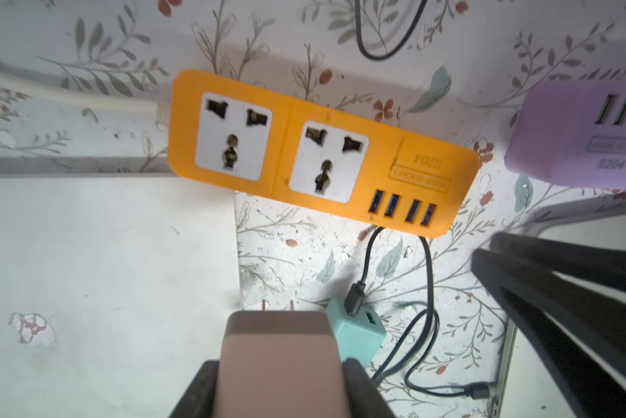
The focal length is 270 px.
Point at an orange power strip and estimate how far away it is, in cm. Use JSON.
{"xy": [256, 141], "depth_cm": 13.0}
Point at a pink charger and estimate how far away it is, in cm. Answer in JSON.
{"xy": [597, 134], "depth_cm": 12.6}
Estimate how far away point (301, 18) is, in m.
0.136
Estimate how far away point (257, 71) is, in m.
0.145
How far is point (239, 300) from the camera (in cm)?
18.7
